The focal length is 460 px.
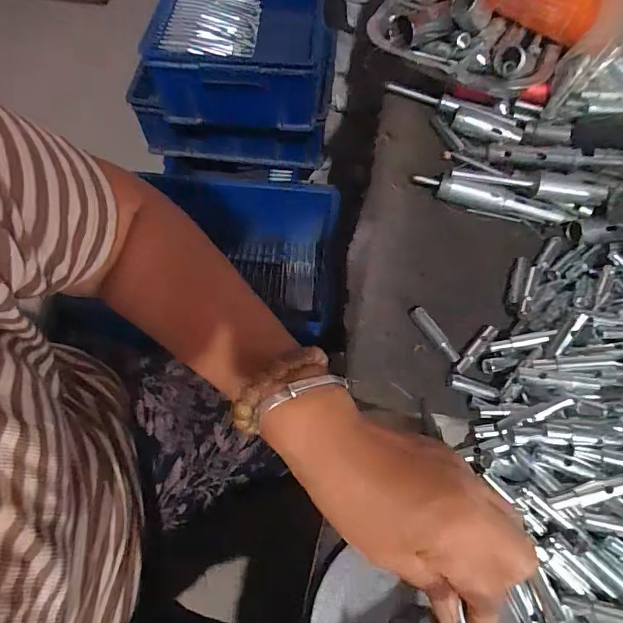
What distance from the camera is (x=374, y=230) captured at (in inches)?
15.48

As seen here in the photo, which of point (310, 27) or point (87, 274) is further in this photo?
point (310, 27)

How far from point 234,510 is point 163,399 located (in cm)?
14.7

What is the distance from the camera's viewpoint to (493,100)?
47.1cm

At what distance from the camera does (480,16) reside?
1.380 ft

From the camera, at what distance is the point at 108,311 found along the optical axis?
0.588m

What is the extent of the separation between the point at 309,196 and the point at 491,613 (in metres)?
0.586

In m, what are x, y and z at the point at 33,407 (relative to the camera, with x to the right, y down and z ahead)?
(-0.166, 0.057, 0.273)

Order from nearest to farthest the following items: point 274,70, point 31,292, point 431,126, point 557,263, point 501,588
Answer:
point 501,588, point 31,292, point 557,263, point 431,126, point 274,70

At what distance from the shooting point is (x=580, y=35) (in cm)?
42.2

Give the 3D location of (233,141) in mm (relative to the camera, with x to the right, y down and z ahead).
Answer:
(-161, -354, 954)

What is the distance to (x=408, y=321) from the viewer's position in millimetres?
366

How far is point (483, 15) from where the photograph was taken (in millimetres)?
420

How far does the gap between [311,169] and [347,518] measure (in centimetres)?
87.2

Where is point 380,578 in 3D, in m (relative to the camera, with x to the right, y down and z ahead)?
(0.042, 0.162, 0.278)

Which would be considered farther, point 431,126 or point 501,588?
point 431,126

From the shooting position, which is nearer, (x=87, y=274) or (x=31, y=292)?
(x=31, y=292)

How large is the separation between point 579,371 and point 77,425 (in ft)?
1.261

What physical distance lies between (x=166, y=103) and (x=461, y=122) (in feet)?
2.055

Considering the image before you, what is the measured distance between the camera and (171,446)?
46.2cm

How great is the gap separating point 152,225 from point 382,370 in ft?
0.648

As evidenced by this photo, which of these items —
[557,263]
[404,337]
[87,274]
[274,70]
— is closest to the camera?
[87,274]

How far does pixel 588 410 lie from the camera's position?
0.312 meters
